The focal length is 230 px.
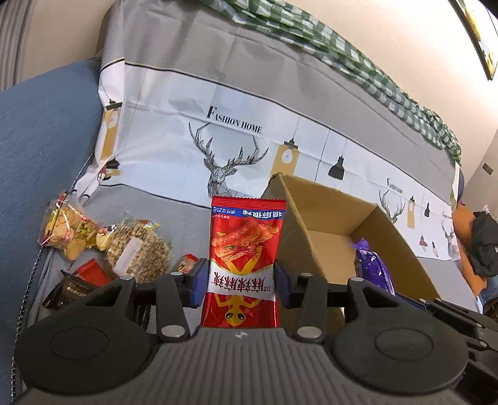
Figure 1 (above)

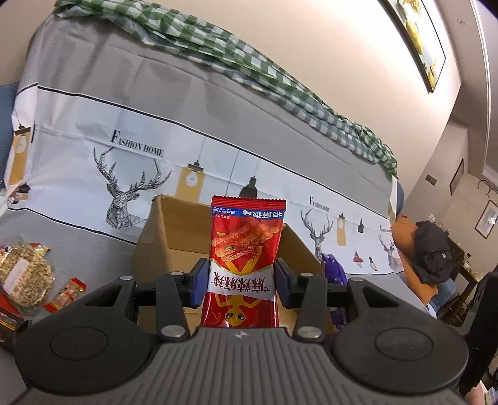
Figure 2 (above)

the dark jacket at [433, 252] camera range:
94.0 cm
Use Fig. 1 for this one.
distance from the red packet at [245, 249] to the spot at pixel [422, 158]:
96.6 cm
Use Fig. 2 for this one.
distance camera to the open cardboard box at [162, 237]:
25.1 cm
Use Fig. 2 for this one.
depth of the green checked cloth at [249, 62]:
53.1 cm
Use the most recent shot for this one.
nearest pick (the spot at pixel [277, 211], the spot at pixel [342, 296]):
the spot at pixel [342, 296]
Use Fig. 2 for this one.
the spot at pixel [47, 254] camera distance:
25.1 cm
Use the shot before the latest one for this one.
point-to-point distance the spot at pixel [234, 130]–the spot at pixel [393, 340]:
50.3 cm
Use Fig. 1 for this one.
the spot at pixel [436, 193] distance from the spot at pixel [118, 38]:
131.2 cm
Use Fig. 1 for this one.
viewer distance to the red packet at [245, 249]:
15.5 cm
